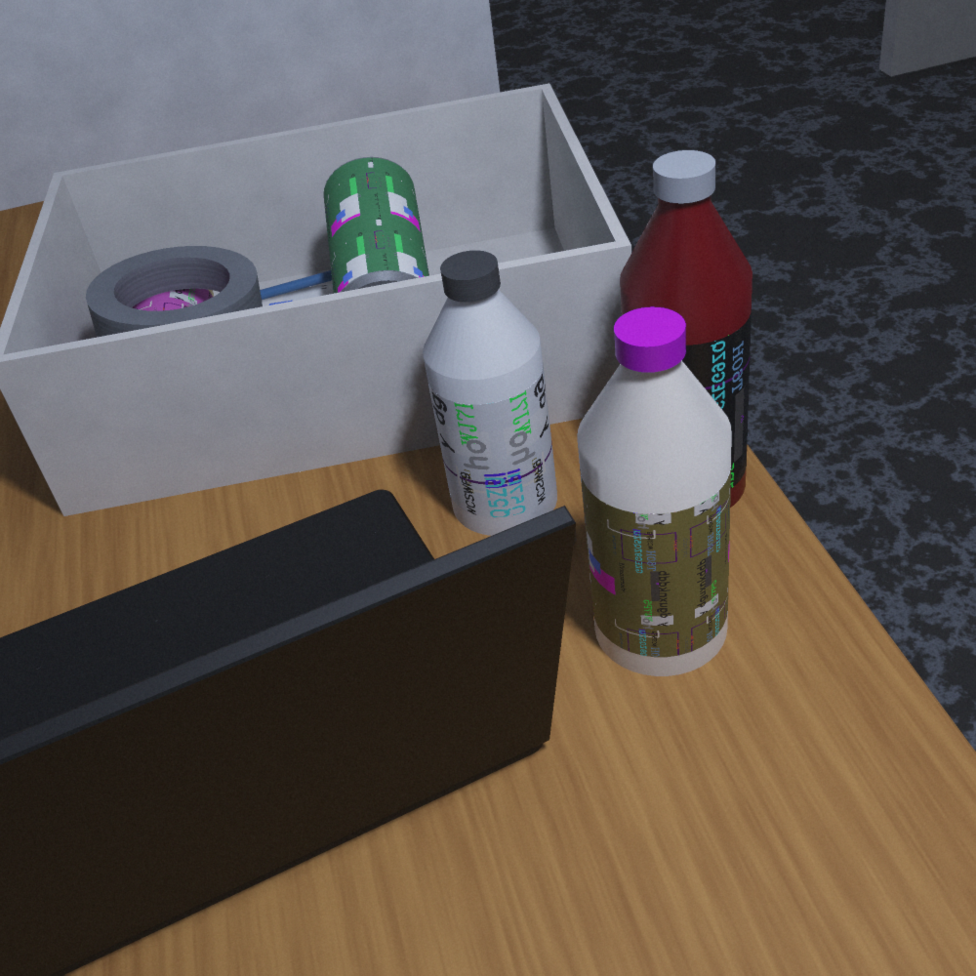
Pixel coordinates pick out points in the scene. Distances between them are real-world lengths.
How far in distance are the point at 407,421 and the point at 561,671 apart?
21.4 centimetres

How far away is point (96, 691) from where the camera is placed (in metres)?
0.600

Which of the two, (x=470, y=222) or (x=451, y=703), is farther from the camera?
(x=470, y=222)

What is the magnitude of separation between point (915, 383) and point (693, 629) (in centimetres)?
139.0

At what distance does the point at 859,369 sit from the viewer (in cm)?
184.3

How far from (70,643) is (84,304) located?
315 millimetres

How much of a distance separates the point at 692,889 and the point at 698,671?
0.395 ft

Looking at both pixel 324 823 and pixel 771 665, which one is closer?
pixel 324 823

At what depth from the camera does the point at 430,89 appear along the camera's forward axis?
1.140m

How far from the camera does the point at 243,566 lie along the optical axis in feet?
2.162

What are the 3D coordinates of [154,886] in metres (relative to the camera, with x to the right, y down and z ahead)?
(-0.136, 0.163, 0.463)

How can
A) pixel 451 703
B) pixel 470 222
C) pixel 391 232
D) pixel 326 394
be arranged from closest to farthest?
pixel 451 703
pixel 326 394
pixel 391 232
pixel 470 222

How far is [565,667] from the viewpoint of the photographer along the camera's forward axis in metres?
0.588

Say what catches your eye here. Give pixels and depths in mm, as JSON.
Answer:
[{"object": "can", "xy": [373, 224], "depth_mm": 757}, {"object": "laptop", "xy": [261, 716], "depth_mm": 389}]

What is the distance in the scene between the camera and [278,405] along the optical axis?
0.703 m

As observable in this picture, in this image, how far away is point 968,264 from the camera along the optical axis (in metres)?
2.032

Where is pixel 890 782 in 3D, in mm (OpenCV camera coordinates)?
(183, 133, 515)

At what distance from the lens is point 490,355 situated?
59.3 centimetres
